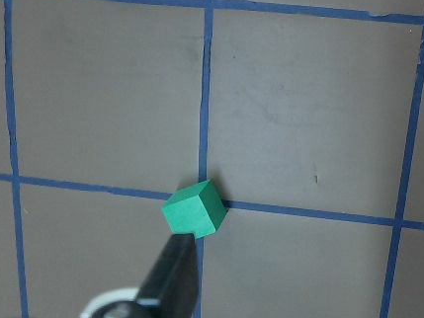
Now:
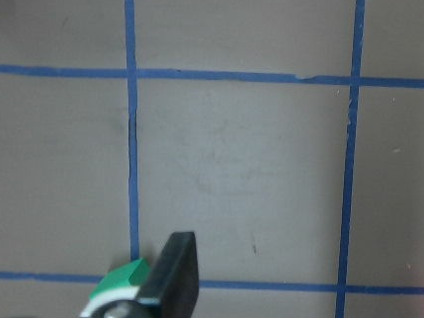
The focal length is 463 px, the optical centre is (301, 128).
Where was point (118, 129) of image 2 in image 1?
[193, 57]
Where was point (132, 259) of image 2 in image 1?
[200, 180]
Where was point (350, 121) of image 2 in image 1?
[420, 61]
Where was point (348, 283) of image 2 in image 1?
[405, 219]
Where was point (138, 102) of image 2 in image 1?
[214, 31]
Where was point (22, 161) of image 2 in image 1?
[103, 83]
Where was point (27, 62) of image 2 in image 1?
out of view
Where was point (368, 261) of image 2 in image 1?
out of view
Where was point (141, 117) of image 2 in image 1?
[216, 46]
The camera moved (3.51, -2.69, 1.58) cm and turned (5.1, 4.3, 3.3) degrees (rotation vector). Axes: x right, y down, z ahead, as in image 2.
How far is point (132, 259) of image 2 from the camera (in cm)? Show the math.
In image 1: (200, 180)
Lens distortion: small
Without the rotation = (200, 180) rotated by (-5.1, -4.3, -3.3) degrees = (166, 231)
Shift in x = 166 - 132 = 34 px
Pixels from centre = 166 - 301 = -135 px
Depth = (focal length * move right - pixels from centre * move ahead) / shift = (463 * 3.51 - (-135) * 1.58) / 34 = (1625.13 - (-213.3)) / 34 = 1838.43 / 34 = 54.1 cm
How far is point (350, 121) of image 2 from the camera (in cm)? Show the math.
In image 1: (420, 61)
Lens distortion: small
Without the rotation = (420, 61) rotated by (-5.1, -4.3, -3.3) degrees = (380, 98)
Shift in x = 380 - 350 = 30 px
Pixels from centre = 380 - 301 = 79 px
Depth = (focal length * move right - pixels from centre * move ahead) / shift = (463 * 3.51 - 79 * 1.58) / 30 = (1625.13 - 124.82) / 30 = 1500.31 / 30 = 50.0 cm
